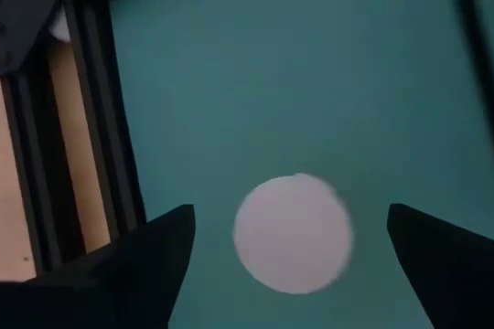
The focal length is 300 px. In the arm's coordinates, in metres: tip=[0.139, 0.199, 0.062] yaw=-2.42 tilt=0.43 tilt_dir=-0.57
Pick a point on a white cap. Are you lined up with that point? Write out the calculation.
White cap: at (293, 232)
Going straight down, the gripper lands at: (293, 218)
Gap right in the picture ≈ 0.000 m
Gap up in the picture ≈ -0.004 m
Picture right, in the arm's axes = (cos(yaw), sin(yaw)) = (cos(-2.42), sin(-2.42)) = (-0.751, -0.661)
Picture up, in the arm's axes = (-sin(yaw), cos(yaw)) = (0.661, -0.751)
Move = gap right · picture right + gap up · picture up = 0.000 · (-0.751, -0.661) + (-0.004) · (0.661, -0.751) = (-0.003, 0.003) m
Goal = tip + move = (0.139, 0.199) + (-0.003, 0.003) = (0.136, 0.202) m
Distance to move = √((-0.003)² + 0.003²) = 0.004 m
Lined up (within 0.02 m)? 0.004 < 0.02, so yes
